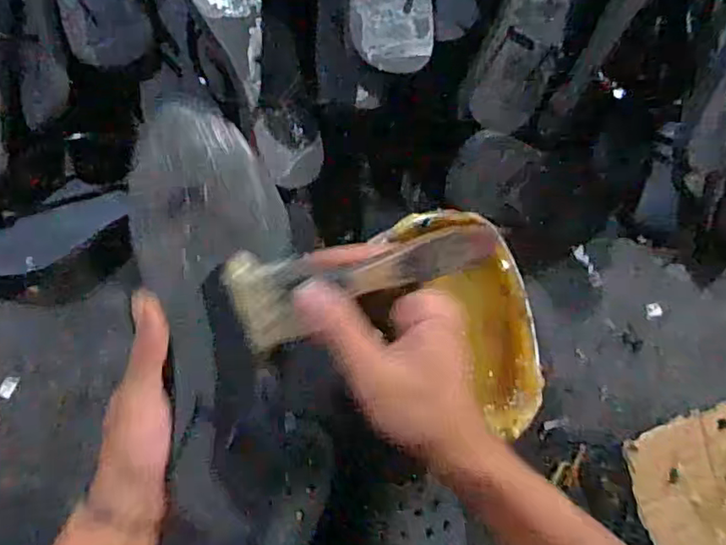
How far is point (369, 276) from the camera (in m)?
0.314
